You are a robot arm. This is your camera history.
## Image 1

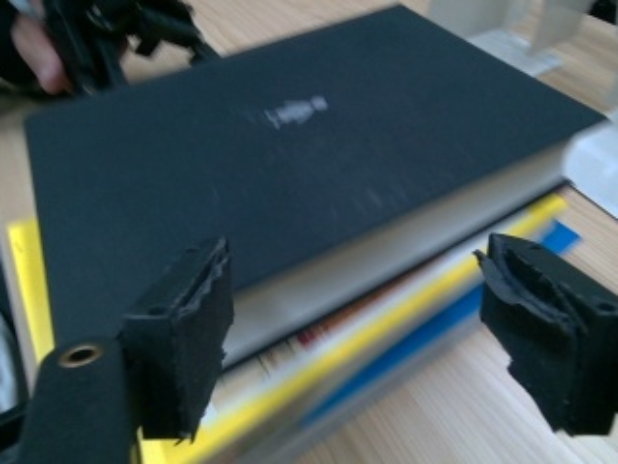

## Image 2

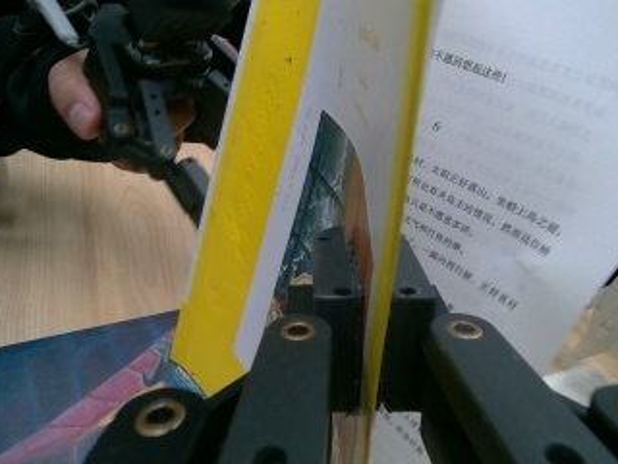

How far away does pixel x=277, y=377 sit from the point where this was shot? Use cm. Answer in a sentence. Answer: The camera sees pixel x=277, y=377 at a depth of 5.7 cm.
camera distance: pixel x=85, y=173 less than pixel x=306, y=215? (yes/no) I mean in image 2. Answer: no
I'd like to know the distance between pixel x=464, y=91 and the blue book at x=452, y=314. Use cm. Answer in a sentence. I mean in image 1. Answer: The segment joining pixel x=464, y=91 and the blue book at x=452, y=314 has a length of 10.4 cm.
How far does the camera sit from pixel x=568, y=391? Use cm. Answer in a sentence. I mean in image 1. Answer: The estimated depth of pixel x=568, y=391 from the camera is 6.8 cm.
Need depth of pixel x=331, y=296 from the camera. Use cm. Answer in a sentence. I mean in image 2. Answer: The depth at pixel x=331, y=296 is 7.5 cm.
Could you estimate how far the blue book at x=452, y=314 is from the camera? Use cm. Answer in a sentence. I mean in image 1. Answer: The depth at the blue book at x=452, y=314 is 19.5 cm.
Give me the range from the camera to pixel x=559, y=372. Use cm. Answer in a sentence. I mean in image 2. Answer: The distance from the camera to pixel x=559, y=372 is 36.5 cm.
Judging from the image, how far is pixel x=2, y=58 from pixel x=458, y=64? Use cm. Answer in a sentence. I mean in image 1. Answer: From pixel x=2, y=58 to pixel x=458, y=64 it is 34.2 cm.
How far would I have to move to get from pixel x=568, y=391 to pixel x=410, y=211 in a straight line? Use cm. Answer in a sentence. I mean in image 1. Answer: The Euclidean distance from pixel x=568, y=391 to pixel x=410, y=211 measures 8.8 cm.
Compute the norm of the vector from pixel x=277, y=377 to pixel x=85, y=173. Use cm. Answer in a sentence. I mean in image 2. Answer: Pixel x=277, y=377 and pixel x=85, y=173 sit about 44.5 cm from each other.
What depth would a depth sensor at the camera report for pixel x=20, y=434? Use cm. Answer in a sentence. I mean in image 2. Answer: In camera coordinates, pixel x=20, y=434 has a depth of 17.5 cm.
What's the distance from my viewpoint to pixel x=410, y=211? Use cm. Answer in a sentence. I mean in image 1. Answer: Along the camera's viewing axis, pixel x=410, y=211 is 14.9 cm out.
